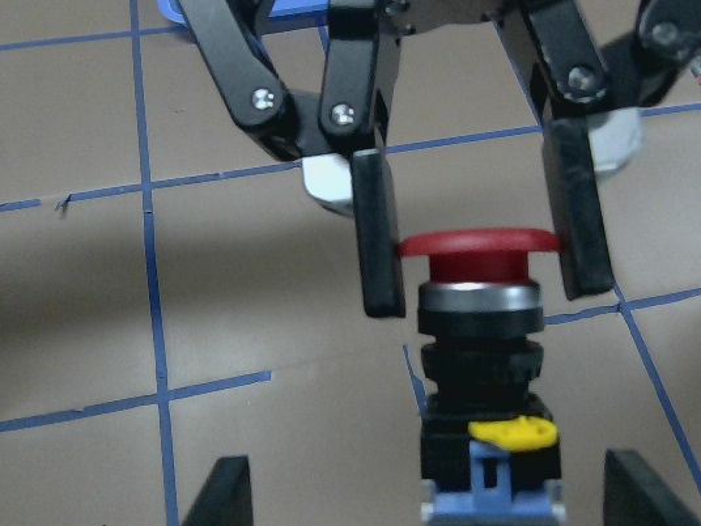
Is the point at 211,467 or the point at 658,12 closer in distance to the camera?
the point at 658,12

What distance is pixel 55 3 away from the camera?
0.81 m

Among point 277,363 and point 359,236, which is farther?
point 277,363

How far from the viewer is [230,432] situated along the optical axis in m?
0.56

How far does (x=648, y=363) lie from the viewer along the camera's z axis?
1.978 feet

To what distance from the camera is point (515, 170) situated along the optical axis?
704 millimetres

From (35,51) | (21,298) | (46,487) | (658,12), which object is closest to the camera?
(658,12)

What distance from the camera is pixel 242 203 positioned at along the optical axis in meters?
0.68

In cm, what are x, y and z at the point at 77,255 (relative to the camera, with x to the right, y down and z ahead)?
(-28.2, -0.8, 64.3)

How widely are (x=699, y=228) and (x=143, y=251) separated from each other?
616 mm

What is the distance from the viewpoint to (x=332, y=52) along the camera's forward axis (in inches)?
5.33

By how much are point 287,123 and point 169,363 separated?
49.9cm

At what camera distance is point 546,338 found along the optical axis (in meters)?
0.61

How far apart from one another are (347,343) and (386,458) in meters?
0.12

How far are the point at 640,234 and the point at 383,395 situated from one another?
1.133 feet

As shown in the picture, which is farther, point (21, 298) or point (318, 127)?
point (21, 298)

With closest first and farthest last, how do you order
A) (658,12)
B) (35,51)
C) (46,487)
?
(658,12) → (46,487) → (35,51)

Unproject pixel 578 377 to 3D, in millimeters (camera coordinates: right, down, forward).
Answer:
(226, 113, 594)

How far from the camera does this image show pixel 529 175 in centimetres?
70.1

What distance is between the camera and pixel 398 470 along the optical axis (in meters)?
0.55

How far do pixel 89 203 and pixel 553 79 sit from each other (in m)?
0.64

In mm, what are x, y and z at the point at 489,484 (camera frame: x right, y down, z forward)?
(30, 48, 131)

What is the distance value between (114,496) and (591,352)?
466 millimetres
